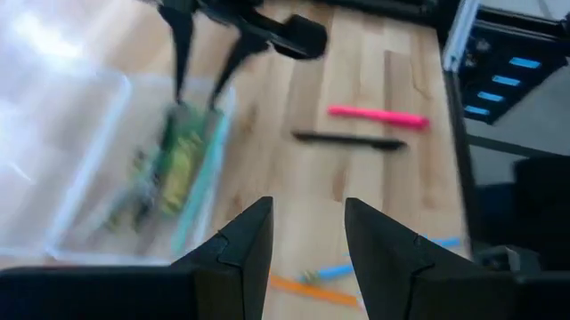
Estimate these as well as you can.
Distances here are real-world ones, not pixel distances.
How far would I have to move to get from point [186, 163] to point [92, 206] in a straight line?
10.1 centimetres
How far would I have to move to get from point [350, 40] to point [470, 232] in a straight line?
32.6 centimetres
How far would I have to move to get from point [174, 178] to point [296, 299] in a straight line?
16.6 centimetres
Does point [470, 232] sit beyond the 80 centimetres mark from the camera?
no
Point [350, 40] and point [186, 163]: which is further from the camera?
point [350, 40]
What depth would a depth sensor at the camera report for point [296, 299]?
26.2 centimetres
